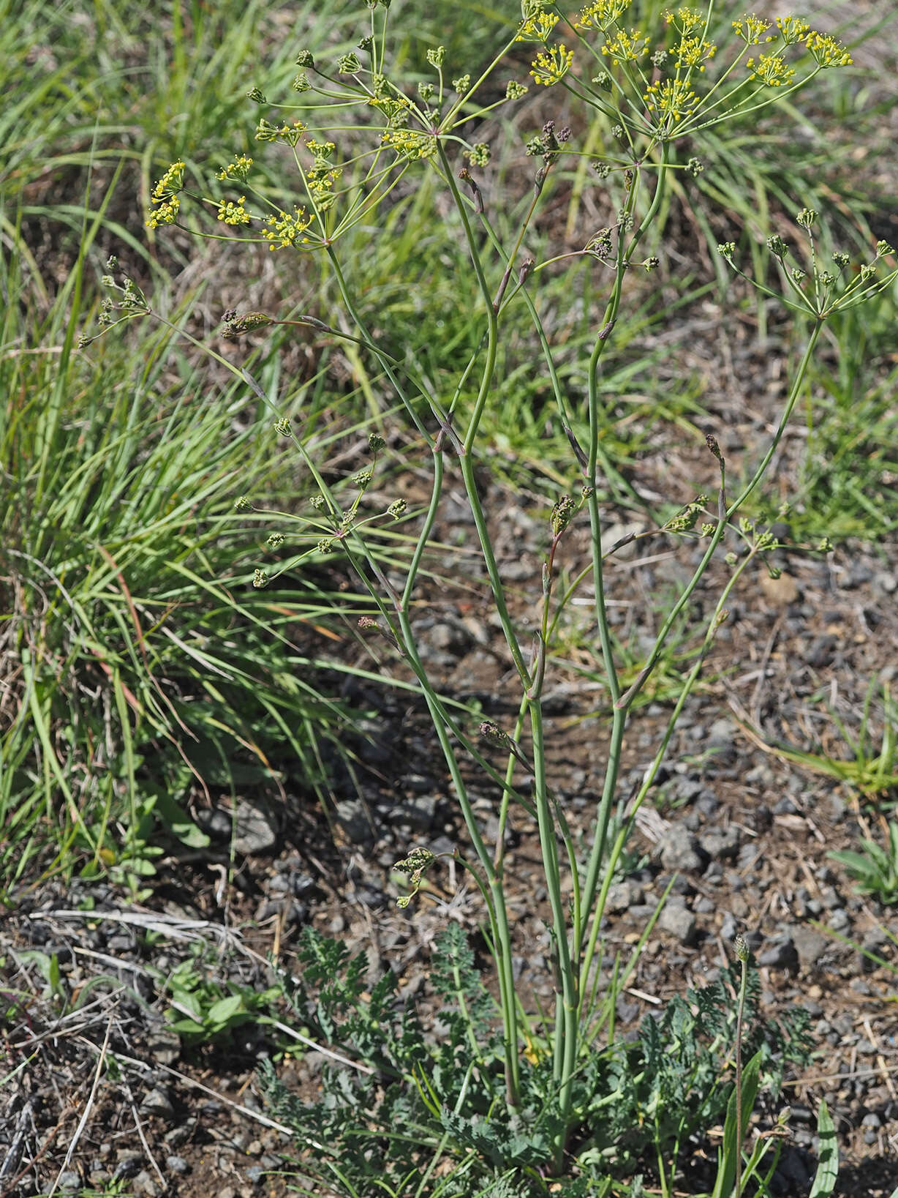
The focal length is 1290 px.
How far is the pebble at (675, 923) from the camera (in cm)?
251.2
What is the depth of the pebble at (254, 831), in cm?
256.2
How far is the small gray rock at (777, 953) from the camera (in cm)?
248.8
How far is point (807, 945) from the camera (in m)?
2.525
